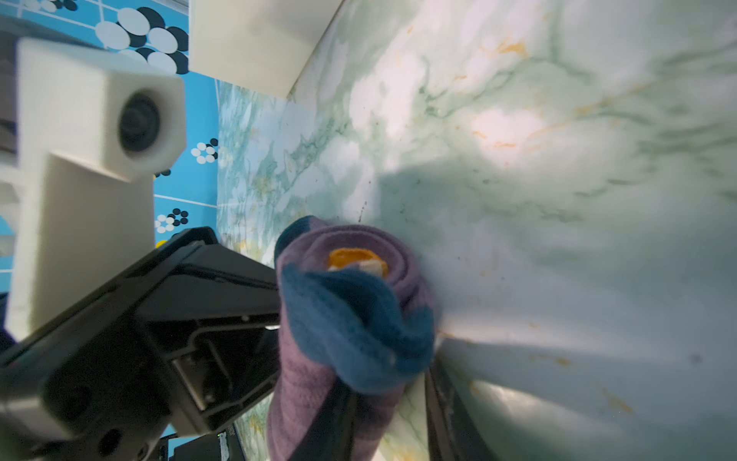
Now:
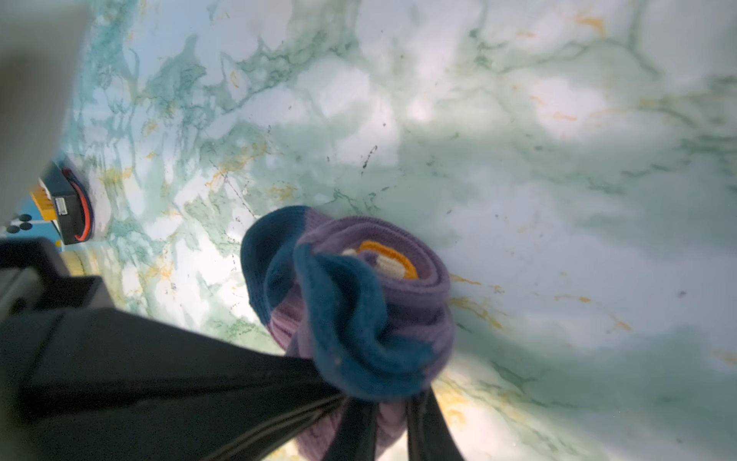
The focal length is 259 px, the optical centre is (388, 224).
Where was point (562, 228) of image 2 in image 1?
[522, 268]
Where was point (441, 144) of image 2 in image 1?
[408, 191]
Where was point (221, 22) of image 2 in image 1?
[284, 129]
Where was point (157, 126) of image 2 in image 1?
[256, 207]
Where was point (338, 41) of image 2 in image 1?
[340, 123]
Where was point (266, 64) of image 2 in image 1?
[304, 151]
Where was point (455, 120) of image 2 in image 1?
[416, 168]
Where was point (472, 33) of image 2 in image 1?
[421, 90]
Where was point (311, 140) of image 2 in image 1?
[328, 203]
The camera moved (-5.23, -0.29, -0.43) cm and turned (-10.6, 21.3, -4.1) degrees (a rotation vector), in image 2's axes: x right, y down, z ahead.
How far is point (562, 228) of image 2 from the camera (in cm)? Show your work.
In image 1: (522, 268)
Lens distortion: small
Corrected for the turn = (522, 268) rotated by (10.6, -21.3, 4.1) degrees = (413, 222)
Disparity in x = 413 - 562 = -149 px
Pixels from centre = 413 - 388 = 25 px
Depth = (focal length × move right - pixels from centre × move ahead) / disparity = (259 × (-5.23) - 25 × (-0.43)) / (-149) = (-1354.57 - (-10.75)) / (-149) = -1343.82 / (-149) = 9.0 cm
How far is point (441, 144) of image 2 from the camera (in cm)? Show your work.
In image 1: (408, 191)
Lens distortion: small
Corrected for the turn = (408, 191) rotated by (10.6, -21.3, 4.1) degrees = (312, 136)
Disparity in x = 312 - 441 = -129 px
Pixels from centre = 312 - 388 = -76 px
Depth = (focal length × move right - pixels from centre × move ahead) / disparity = (259 × (-5.23) - (-76) × (-0.43)) / (-129) = (-1354.57 - 32.68) / (-129) = -1387.25 / (-129) = 10.8 cm
